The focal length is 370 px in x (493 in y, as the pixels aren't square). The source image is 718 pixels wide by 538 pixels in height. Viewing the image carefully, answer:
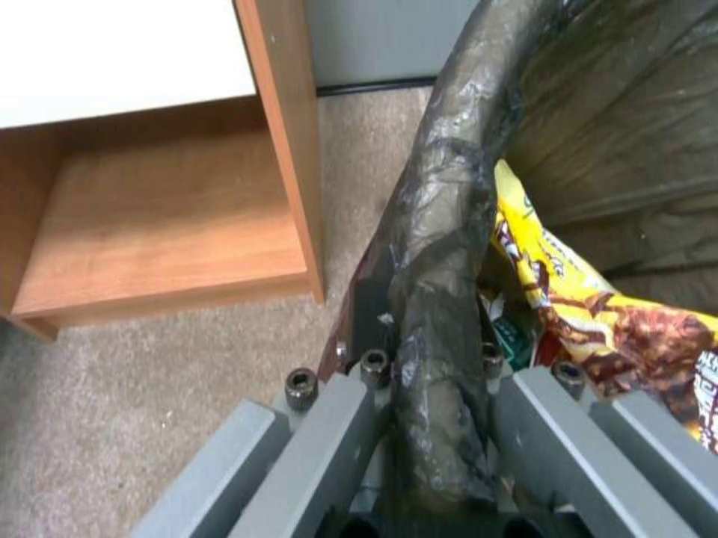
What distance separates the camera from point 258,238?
47.4 cm

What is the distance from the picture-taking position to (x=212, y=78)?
0.849 feet

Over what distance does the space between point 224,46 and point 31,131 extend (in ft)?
1.406

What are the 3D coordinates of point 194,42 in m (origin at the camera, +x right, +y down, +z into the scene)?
(-0.108, -0.114, 0.239)

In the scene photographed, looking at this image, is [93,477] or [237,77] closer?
[237,77]

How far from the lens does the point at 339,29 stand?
58.7 centimetres

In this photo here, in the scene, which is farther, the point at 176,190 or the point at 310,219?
the point at 176,190

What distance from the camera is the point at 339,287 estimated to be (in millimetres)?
520

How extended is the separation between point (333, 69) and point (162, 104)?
1.385 ft

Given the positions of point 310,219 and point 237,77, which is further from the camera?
point 310,219

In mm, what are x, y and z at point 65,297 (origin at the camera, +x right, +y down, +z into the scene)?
(-366, 22, 451)

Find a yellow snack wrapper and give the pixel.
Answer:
[597, 314]

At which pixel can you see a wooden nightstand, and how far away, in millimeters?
(172,216), 493 millimeters

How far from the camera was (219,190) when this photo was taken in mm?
506

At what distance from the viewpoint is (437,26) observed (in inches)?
23.44

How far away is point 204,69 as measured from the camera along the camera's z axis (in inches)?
9.94

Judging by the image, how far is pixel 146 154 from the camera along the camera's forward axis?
536 millimetres

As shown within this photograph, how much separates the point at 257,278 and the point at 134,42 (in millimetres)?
249

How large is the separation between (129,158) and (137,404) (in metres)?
0.268
